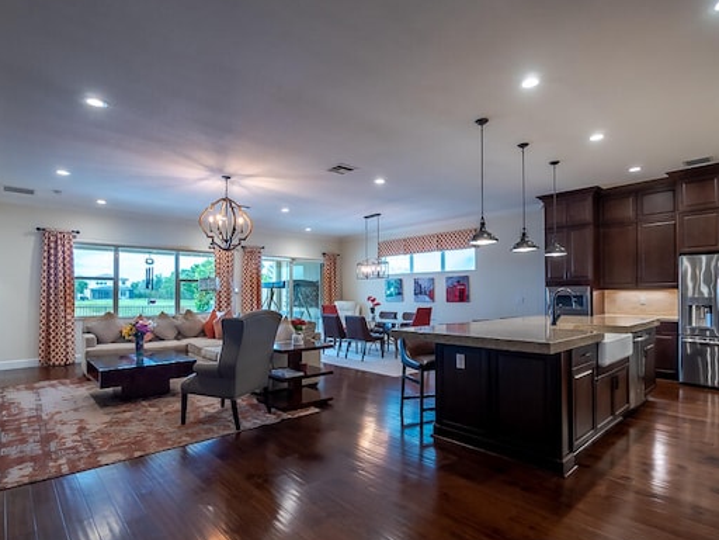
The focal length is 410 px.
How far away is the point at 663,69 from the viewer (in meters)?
3.07

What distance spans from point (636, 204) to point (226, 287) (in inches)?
312

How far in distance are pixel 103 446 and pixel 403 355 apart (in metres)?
2.74

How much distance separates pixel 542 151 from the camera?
15.7 ft

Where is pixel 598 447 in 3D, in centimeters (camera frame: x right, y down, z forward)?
(199, 149, 342)

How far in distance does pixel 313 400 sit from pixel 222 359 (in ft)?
4.47

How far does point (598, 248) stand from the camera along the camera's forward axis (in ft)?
21.8

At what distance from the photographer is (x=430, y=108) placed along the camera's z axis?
3.67m

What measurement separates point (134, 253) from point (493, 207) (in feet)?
23.6

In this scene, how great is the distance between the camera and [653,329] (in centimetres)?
496

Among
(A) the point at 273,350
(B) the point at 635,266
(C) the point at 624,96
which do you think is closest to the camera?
(C) the point at 624,96

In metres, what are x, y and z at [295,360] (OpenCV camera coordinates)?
(-0.77, 1.09, 4.89)

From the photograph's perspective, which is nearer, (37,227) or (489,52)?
(489,52)

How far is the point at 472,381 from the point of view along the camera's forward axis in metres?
3.40

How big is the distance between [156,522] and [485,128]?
4.10 meters

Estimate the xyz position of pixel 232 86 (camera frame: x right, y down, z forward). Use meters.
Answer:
(-0.98, -1.41, 3.26)

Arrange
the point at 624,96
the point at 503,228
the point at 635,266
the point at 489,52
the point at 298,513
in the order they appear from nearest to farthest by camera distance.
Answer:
the point at 298,513 < the point at 489,52 < the point at 624,96 < the point at 635,266 < the point at 503,228

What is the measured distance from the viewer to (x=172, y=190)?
6338 mm

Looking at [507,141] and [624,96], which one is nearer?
[624,96]

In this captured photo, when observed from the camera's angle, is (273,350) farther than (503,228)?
No

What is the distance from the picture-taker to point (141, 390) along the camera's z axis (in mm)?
4843

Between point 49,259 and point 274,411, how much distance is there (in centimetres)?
572

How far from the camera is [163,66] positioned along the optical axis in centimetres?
298
